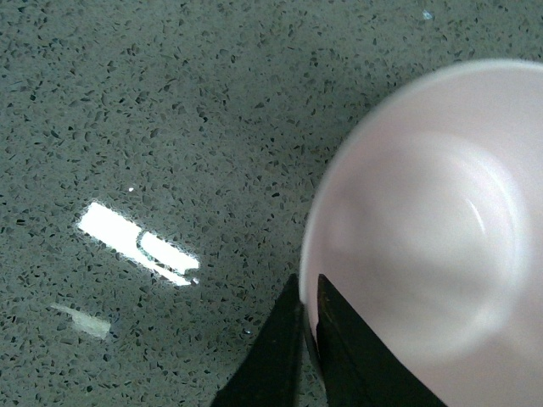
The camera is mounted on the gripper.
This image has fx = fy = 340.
### How far from the camera would you say the surface at column 225, row 380 is in metres? Reply in plain English.
From where the picture was taken, the surface at column 225, row 380 is about 0.128 m away.

### How far is the surface at column 165, row 394 from me, looking through this camera in metres? Reply in plain English.
From where the picture was taken, the surface at column 165, row 394 is about 0.126 m away.

### I'd like the distance from the camera to the surface at column 525, row 260. Use metres. Reply in plain English.
Along the camera's viewing axis, the surface at column 525, row 260 is 0.136 m out.

### From where this photo was taken, how far away is the surface at column 528, row 213 in metres? Reply in plain English.
The surface at column 528, row 213 appears at a camera distance of 0.132 m.

### what depth is the surface at column 76, row 201 at
Use metres. Reply in plain English.
Measured from the camera, the surface at column 76, row 201 is 0.122 m away.

### How far back from the lens is the surface at column 376, row 164 in metres? Reply in plain English.
Seen from the camera, the surface at column 376, row 164 lies at a depth of 0.128 m.

### Could you estimate how far the surface at column 506, row 245 is from the camera in metres? Reply in plain English.
The distance from the camera to the surface at column 506, row 245 is 0.138 m.

